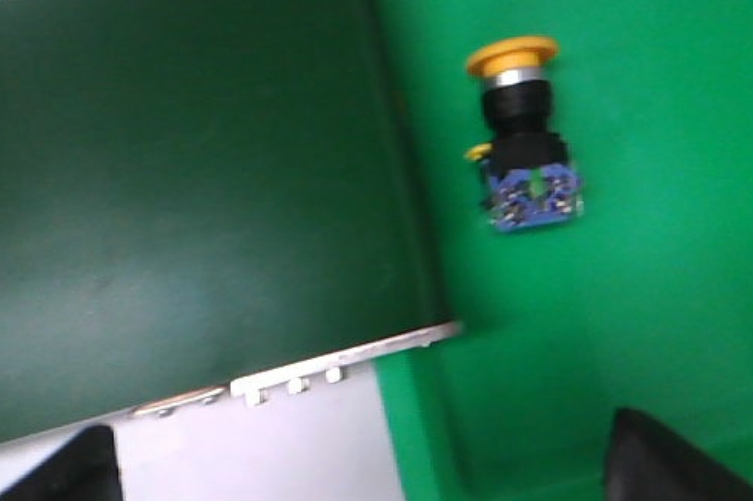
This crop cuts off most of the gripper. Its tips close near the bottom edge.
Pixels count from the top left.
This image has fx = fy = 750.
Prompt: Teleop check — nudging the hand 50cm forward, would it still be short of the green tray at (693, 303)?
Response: nope

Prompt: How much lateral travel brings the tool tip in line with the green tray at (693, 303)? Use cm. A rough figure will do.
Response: right by 14cm

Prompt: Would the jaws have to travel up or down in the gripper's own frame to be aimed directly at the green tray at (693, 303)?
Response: down

